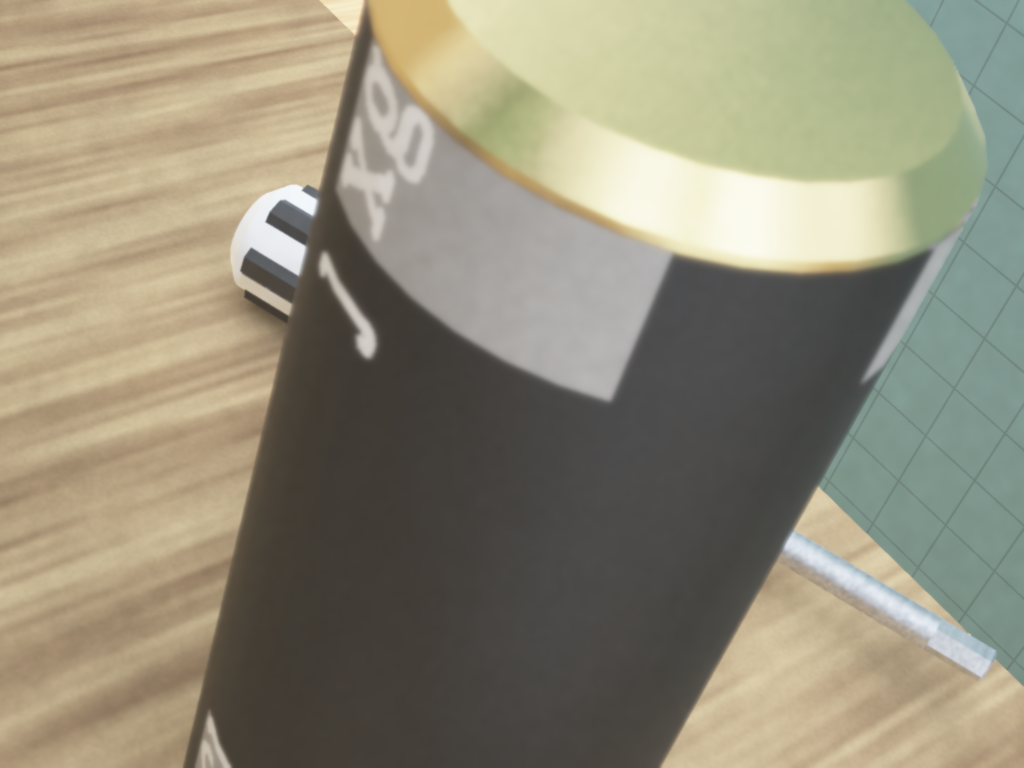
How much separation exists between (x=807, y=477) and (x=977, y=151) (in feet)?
0.10

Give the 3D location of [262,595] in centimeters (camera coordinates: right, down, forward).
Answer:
(-2.5, 2.1, 16.7)

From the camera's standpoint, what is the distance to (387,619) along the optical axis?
153 millimetres

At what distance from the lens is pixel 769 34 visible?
0.14 meters

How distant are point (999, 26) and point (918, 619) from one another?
37.6 cm

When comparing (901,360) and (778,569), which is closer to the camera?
(778,569)

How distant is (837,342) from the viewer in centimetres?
13.1

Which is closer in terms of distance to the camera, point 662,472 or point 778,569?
point 662,472

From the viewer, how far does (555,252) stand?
0.403 feet

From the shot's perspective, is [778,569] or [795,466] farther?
[778,569]

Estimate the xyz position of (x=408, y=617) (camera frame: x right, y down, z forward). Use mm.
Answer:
(-9, 21, 151)

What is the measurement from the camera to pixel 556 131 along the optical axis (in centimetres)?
12.1

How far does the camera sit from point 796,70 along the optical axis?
0.439 feet

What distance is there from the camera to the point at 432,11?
0.13 m

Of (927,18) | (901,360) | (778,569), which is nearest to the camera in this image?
(778,569)

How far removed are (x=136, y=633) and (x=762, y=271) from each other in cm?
14.8

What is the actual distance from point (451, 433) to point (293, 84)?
231mm

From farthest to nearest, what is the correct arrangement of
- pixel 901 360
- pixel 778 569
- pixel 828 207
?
pixel 901 360
pixel 778 569
pixel 828 207

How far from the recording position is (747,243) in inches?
4.75

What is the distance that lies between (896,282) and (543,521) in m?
0.03

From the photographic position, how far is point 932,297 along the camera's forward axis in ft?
2.11

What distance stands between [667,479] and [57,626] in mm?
132

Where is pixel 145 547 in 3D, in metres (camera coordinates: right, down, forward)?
(-0.055, 0.025, 0.255)
